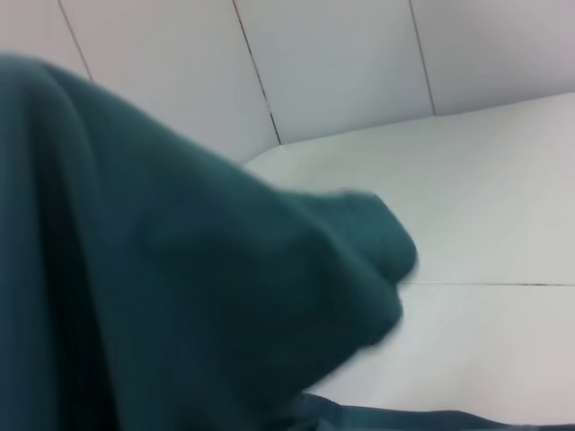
From the viewpoint of this photo, point [452, 246] is 20.0 inches away.
Point [464, 99] sits 38.4 inches from the camera.
The picture puts point [421, 189] at a depth of 27.0 inches.
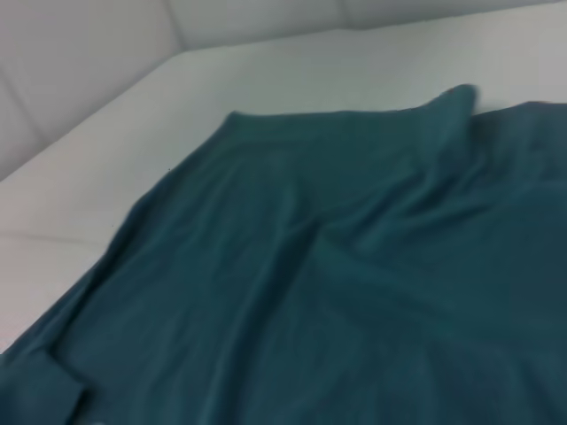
From the viewpoint of this photo, point [244, 178] is 23.6 inches away.
Point [50, 63] sits 35.8 inches from the camera.
The picture puts point [501, 317] at a depth of 13.6 inches.
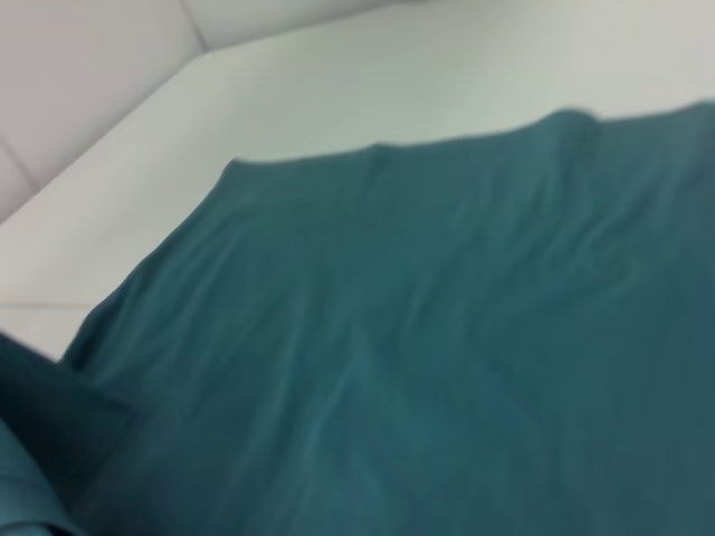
From the viewpoint of this photo, point [227, 180] is 27.4 inches away.
Point [232, 185] sits 26.7 inches from the camera.
The picture puts point [315, 241] at a depth of 20.9 inches.
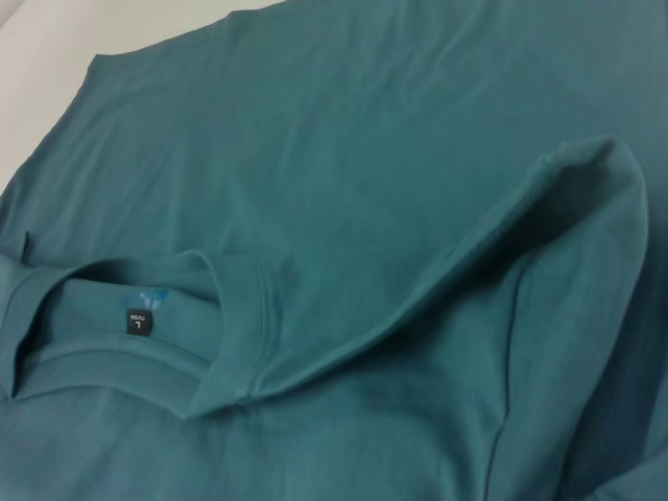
From the viewpoint of this photo, point [448, 218] is 12.2 inches away.
Point [219, 364] sits 12.5 inches from the camera.
The picture puts point [147, 23] at a depth of 27.0 inches.
